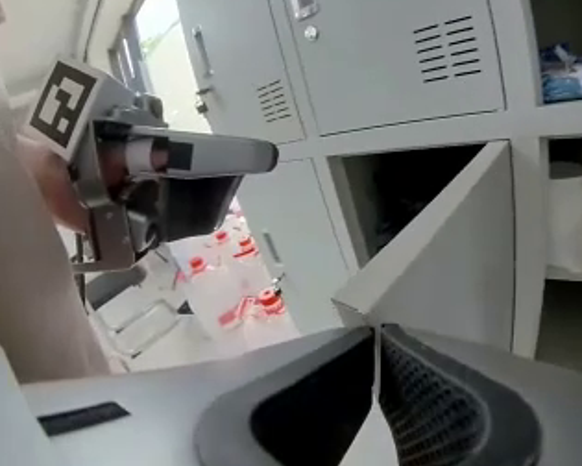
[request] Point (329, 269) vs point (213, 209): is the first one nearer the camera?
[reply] no
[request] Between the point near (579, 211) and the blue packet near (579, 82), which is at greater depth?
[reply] the point near (579, 211)
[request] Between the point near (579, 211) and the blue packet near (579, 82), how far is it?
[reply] roughly 185 mm
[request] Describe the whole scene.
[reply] A bank of grey lockers with vent slots fills the right side, and one locker door stands open in front of a dark compartment. On the left is another gripper device with a black and white square marker on it. Behind it are translucent containers with red caps and a bright window.
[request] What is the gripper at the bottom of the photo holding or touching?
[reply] The edge of the open locker door
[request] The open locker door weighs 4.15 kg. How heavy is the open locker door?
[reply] 4.15 kg
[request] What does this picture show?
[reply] A gripper's camera view of grey lockers, one with its door open, with a second hand-held gripper on the left and red-capped containers in the background.
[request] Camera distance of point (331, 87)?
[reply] roughly 344 mm
